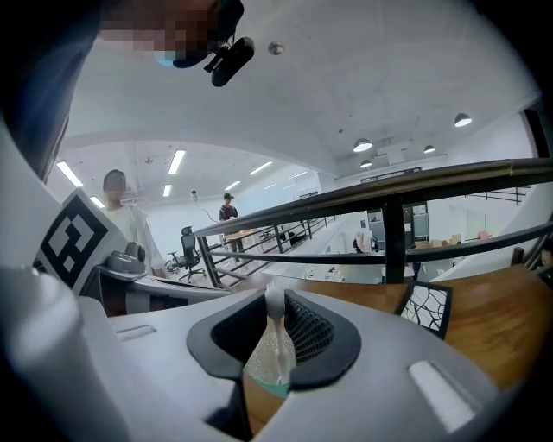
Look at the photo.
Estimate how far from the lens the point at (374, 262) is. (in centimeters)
35.6 cm.
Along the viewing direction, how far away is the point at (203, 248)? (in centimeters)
It's 121.0 cm away.
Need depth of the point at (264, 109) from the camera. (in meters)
It's roughly 2.045 m from the lens.
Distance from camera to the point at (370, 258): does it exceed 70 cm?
Nope
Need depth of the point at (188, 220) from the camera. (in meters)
Maybe 5.122 m.
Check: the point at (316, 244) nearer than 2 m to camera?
Nope
